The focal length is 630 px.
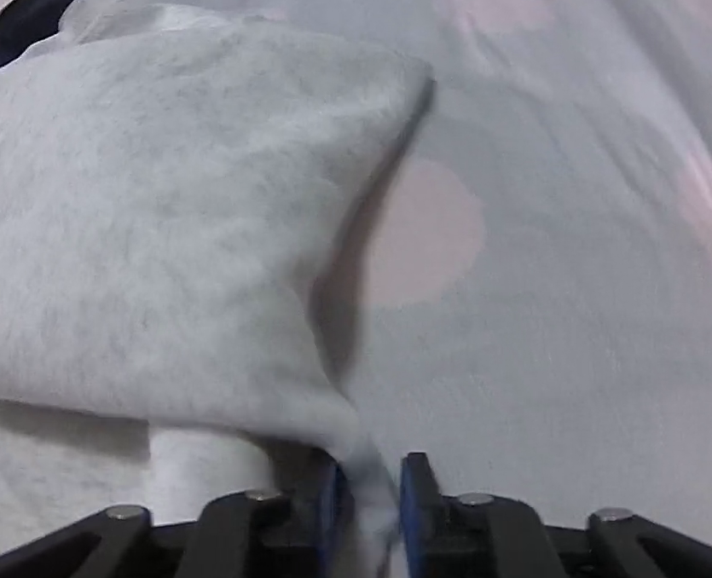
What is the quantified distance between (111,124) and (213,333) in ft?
0.39

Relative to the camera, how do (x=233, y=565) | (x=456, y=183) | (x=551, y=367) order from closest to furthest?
(x=233, y=565)
(x=551, y=367)
(x=456, y=183)

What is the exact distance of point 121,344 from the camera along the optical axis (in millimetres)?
163

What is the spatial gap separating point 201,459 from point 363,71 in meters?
0.19

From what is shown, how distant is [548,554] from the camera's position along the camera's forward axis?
0.08m

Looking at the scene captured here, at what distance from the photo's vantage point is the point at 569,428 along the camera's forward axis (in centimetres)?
16.4

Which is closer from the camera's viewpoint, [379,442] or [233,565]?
[233,565]

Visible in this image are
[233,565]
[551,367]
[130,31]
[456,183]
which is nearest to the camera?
[233,565]

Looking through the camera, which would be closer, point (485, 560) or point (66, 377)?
point (485, 560)

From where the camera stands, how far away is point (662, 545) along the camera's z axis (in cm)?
7.6

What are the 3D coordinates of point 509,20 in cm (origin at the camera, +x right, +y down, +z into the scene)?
(7.9, -14.1, 30.2)

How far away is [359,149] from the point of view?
0.23 meters

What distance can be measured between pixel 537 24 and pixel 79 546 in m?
0.31

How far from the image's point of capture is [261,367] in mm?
147

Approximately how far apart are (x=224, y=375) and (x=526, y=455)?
82 millimetres

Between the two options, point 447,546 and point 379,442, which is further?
point 379,442

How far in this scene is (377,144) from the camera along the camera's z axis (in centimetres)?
23.6

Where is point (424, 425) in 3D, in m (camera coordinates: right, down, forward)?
(0.019, 0.037, 0.170)

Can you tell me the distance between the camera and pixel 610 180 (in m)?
0.22

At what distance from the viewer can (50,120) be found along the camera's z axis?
24.0cm

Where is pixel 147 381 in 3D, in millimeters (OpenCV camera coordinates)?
(-54, 24, 156)

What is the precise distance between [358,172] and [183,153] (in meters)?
0.06

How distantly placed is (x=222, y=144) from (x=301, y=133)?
0.03m
